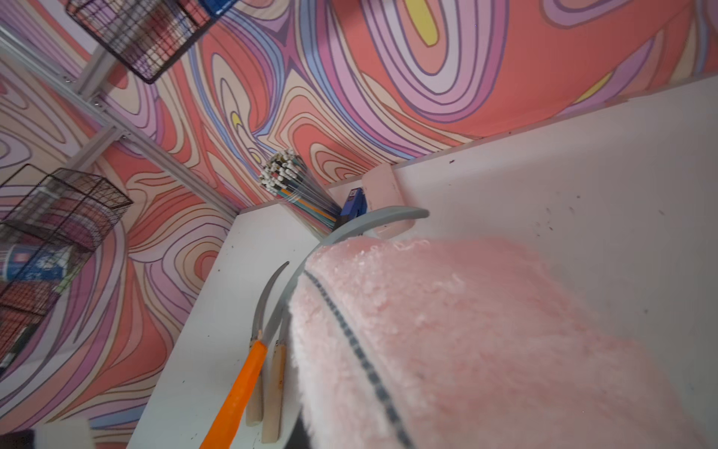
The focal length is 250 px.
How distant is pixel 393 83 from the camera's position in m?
0.46

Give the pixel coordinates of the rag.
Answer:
(466,330)

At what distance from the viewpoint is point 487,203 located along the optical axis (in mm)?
403

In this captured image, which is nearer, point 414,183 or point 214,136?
point 414,183

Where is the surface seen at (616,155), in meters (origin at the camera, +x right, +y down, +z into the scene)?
(0.367, -0.087, 0.340)

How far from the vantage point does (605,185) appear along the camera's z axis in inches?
12.96

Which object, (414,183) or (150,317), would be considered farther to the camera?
(150,317)

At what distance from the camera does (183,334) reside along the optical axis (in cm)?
65.9

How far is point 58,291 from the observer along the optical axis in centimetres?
45.3

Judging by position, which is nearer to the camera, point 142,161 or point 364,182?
point 364,182

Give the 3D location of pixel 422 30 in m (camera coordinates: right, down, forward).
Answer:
(0.118, -0.280, 0.387)

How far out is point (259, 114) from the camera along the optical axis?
0.58 m

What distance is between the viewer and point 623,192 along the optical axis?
0.31 metres

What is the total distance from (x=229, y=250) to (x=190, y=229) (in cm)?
15.2

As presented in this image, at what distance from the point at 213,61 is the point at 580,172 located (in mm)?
663

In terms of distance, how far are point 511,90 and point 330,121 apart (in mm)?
337

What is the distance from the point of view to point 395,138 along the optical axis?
541mm

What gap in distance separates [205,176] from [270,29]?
0.51m
